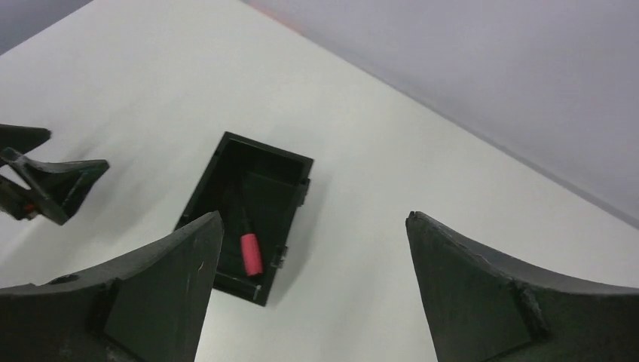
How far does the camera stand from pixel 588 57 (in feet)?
1.267

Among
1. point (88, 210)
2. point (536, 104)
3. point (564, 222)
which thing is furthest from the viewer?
point (564, 222)

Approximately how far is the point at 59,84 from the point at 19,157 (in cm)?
28.8

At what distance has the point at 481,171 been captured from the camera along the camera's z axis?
522 millimetres

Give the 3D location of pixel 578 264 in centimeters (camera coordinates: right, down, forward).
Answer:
(38.4, 12.1, 47.5)

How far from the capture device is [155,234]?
419 millimetres

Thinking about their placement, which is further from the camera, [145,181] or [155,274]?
[145,181]

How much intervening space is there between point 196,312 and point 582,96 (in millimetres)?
523

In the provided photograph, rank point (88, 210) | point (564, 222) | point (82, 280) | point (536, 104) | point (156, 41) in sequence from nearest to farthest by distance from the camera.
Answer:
point (82, 280) < point (88, 210) < point (536, 104) < point (564, 222) < point (156, 41)

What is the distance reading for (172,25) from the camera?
569mm

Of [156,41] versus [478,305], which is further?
[156,41]

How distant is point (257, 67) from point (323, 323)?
415 millimetres

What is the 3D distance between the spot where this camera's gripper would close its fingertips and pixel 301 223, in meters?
0.304

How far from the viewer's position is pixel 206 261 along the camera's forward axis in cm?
12.6

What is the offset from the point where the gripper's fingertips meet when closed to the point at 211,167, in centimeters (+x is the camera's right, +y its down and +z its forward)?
(-12.3, -3.4, 23.1)

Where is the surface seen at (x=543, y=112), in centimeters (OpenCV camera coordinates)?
(32.8, -10.1, 47.0)

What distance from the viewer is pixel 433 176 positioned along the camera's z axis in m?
0.507

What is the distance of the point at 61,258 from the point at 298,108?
1.234ft

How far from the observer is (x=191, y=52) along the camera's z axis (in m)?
0.549

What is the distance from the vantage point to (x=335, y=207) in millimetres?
466

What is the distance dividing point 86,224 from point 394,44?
0.507m

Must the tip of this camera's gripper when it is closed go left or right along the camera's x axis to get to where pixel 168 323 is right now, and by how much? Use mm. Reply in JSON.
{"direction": "left", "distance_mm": 42}

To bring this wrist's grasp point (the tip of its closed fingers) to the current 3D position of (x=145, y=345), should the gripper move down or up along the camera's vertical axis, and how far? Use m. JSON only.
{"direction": "down", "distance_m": 0.025}

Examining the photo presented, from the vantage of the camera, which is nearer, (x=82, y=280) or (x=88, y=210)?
(x=82, y=280)

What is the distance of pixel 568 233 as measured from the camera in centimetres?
49.5

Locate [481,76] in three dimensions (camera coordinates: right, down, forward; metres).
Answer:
(0.241, -0.155, 0.476)

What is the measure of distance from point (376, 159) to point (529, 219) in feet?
0.824
